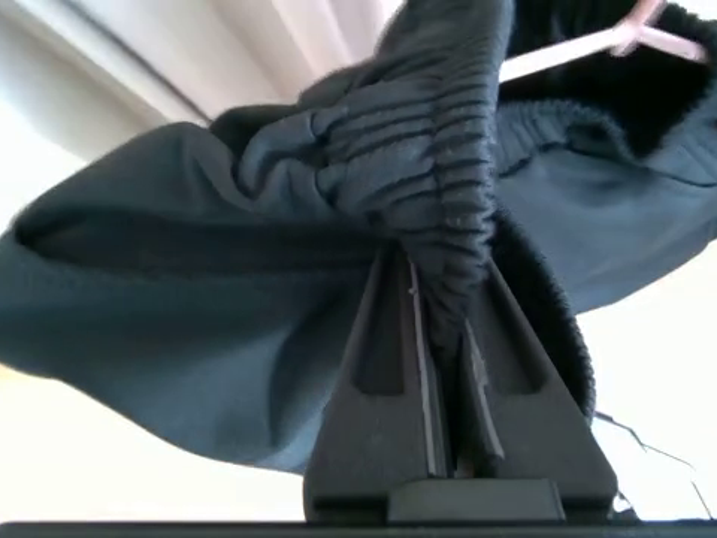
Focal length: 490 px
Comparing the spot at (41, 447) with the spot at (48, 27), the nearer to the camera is the spot at (48, 27).
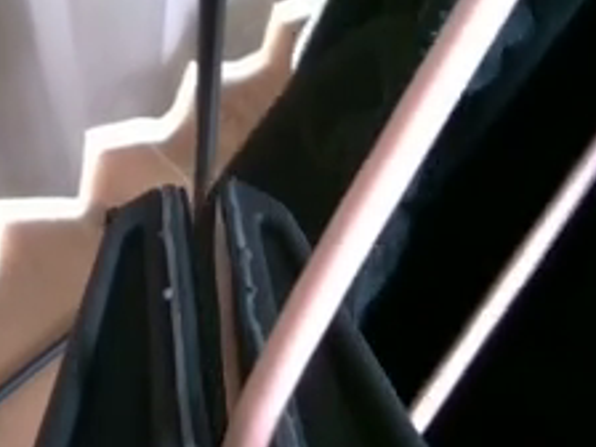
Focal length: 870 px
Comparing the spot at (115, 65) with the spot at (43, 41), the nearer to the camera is the spot at (43, 41).
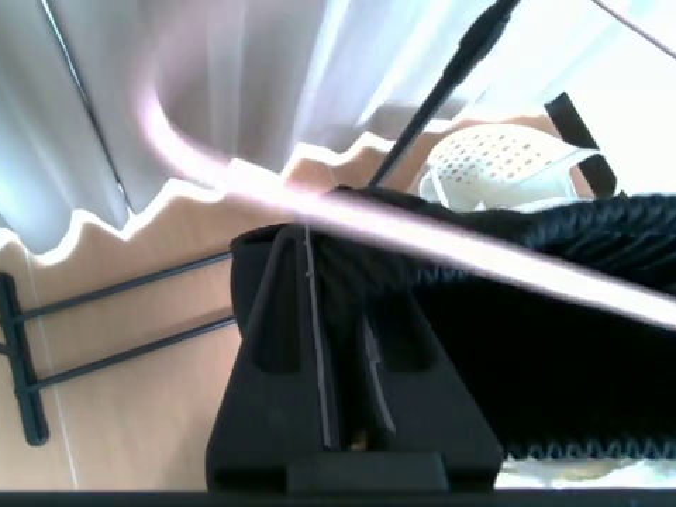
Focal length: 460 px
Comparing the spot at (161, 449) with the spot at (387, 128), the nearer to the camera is the spot at (161, 449).
